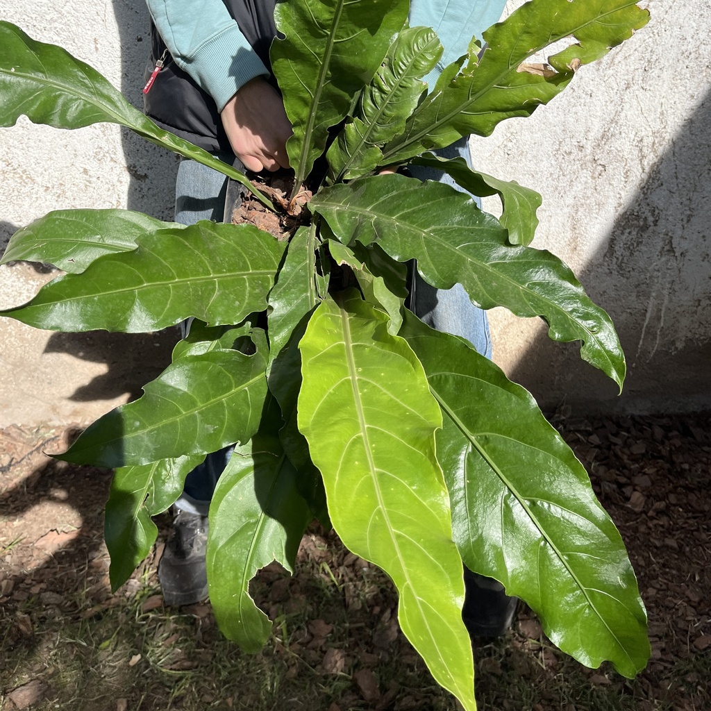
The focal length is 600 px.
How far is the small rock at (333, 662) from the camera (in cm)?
130.5
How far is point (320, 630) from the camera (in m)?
1.358
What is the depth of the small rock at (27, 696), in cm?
121.8
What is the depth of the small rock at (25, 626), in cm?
132.0
